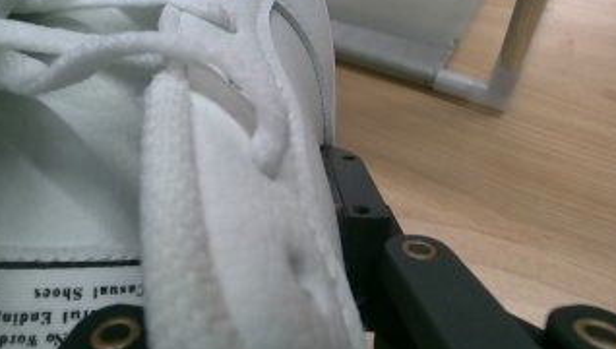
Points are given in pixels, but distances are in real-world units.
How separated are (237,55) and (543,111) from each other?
0.588 feet

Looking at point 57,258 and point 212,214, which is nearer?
point 212,214

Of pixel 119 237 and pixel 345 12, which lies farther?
pixel 345 12

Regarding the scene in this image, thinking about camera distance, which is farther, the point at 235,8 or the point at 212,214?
the point at 235,8

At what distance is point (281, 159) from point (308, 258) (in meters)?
0.019

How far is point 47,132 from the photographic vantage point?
0.293ft

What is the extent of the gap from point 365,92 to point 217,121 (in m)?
0.162

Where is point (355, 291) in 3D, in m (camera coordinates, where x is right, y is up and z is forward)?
(0.009, -0.023, 0.085)

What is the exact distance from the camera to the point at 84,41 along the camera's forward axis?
7.9 centimetres

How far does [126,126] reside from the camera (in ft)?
0.289

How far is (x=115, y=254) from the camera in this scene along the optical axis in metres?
0.086

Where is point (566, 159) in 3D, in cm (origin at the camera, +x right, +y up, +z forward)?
(11.3, 0.7, 19.4)

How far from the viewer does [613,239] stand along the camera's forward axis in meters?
0.175

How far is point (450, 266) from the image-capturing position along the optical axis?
0.243 ft

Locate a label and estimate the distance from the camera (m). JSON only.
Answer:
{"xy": [57, 297], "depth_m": 0.083}

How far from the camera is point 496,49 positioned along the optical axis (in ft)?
0.757

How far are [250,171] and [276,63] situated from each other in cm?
2.9

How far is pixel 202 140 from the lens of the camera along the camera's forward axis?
69 millimetres
